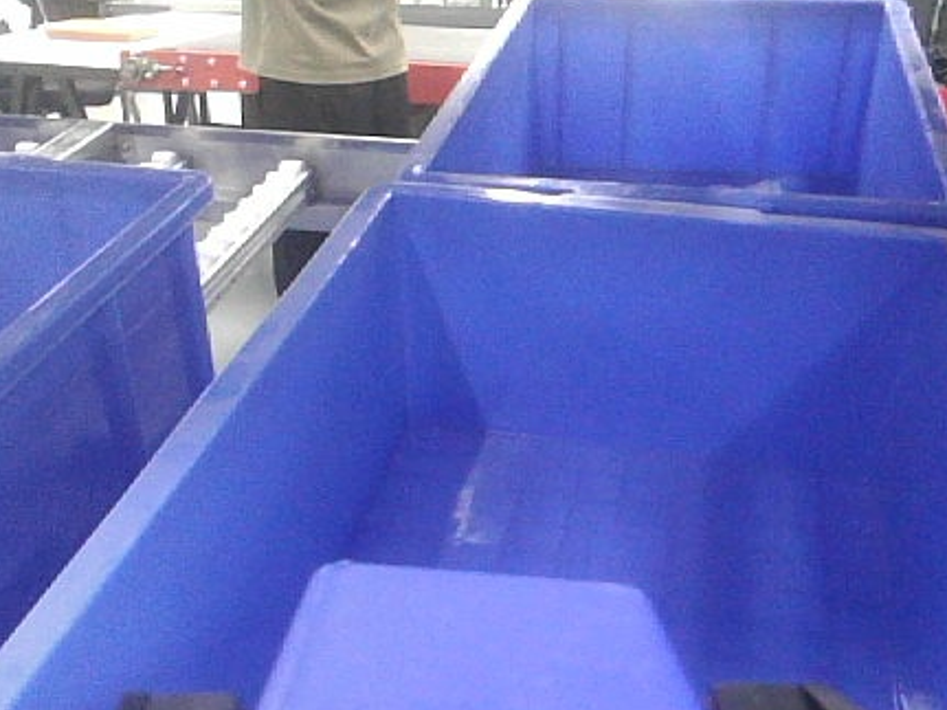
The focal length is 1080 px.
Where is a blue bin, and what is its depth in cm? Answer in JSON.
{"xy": [778, 106], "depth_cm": 106.6}
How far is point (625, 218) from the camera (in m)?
0.643
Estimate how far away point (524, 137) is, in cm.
105.2
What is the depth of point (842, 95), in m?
1.048
